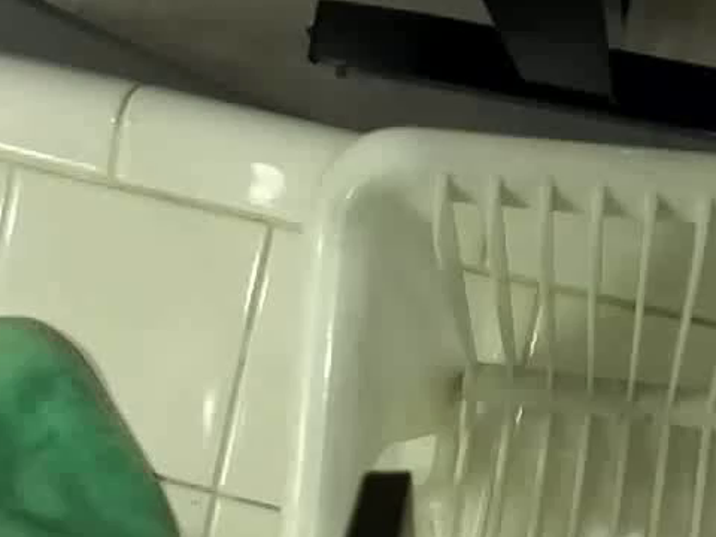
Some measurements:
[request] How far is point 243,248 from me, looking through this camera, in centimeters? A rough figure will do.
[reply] Point 243,248 sits about 45cm away.
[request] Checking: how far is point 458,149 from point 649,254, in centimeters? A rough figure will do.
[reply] It comes to 6cm.
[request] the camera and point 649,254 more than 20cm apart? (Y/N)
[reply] Y.
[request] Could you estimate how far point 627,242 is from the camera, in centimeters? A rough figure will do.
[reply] Roughly 32cm from the viewpoint.
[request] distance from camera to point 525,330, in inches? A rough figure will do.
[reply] About 15in.
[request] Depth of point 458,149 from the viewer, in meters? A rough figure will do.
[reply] About 0.31m from the camera.
